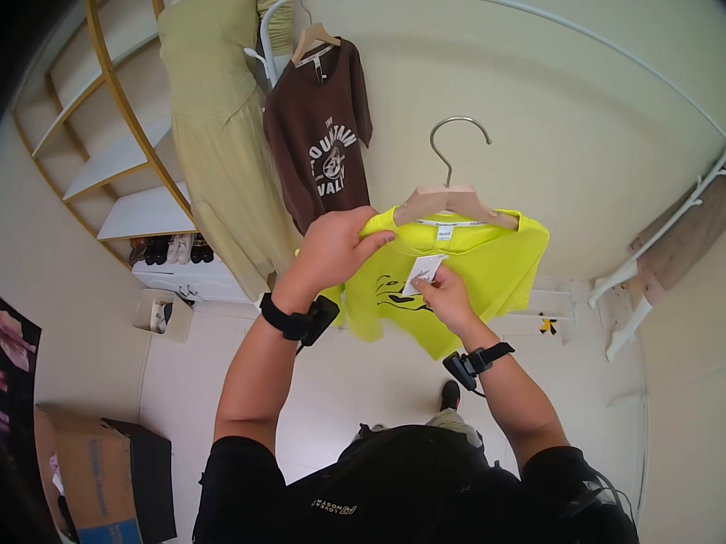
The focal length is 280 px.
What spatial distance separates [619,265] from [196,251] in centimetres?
245.3

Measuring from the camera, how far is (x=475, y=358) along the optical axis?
39.1 centimetres

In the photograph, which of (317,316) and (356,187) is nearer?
(317,316)

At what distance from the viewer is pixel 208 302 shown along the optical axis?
1.62 meters

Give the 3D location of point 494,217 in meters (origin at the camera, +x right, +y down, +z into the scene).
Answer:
(0.158, -0.068, 0.310)

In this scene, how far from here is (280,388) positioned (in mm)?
331

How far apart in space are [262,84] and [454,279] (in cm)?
70.5

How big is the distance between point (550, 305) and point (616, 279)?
0.52 m

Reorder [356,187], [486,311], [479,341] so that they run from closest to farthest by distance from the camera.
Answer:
[479,341] < [486,311] < [356,187]

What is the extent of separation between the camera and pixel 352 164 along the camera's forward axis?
0.83m

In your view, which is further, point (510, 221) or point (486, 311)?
point (486, 311)

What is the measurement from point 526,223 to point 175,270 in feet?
5.30

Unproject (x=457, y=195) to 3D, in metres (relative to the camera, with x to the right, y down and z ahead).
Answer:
(0.098, -0.081, 0.275)

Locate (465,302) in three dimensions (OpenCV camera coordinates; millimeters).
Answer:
(158, 47, 413)

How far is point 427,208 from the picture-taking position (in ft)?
0.97

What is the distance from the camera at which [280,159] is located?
523mm

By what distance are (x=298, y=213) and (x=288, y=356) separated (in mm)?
375

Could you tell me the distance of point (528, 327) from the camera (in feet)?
4.62

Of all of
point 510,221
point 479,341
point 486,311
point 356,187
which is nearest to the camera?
point 510,221

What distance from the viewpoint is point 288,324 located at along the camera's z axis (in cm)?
31.8

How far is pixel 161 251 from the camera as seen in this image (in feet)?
4.28

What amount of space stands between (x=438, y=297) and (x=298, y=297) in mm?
215
